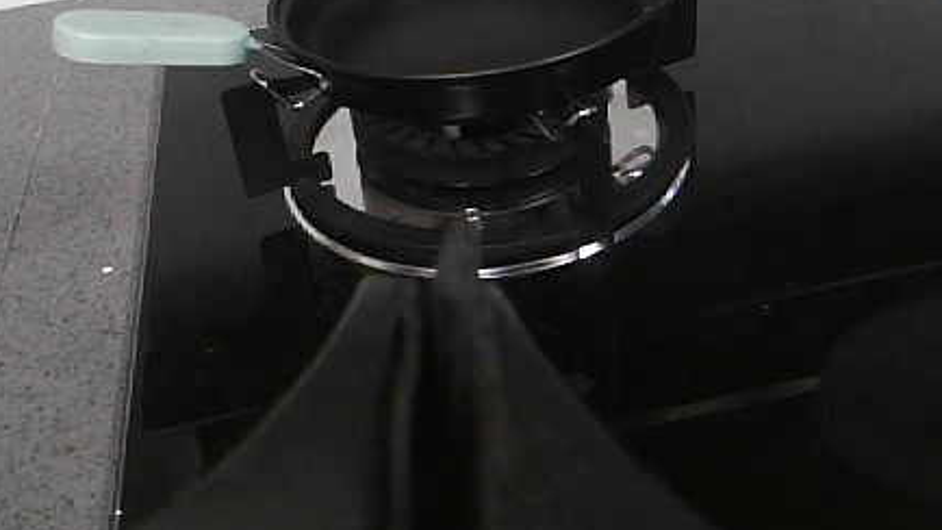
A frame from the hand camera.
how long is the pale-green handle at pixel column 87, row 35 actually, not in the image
around 6.3 cm
